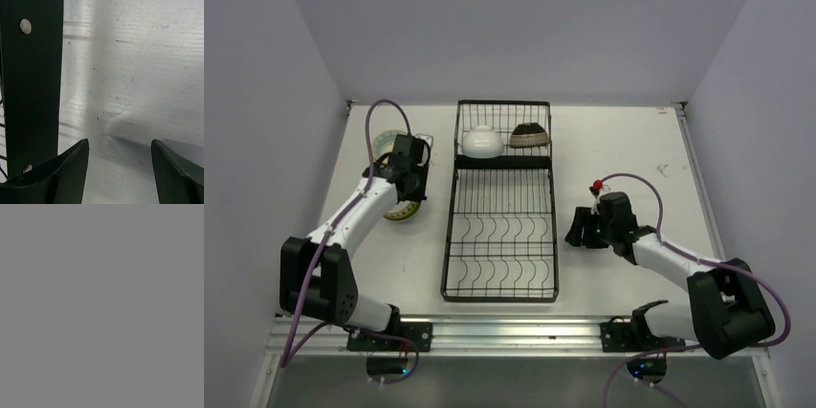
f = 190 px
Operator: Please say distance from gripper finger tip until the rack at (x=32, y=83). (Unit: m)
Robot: 0.075 m
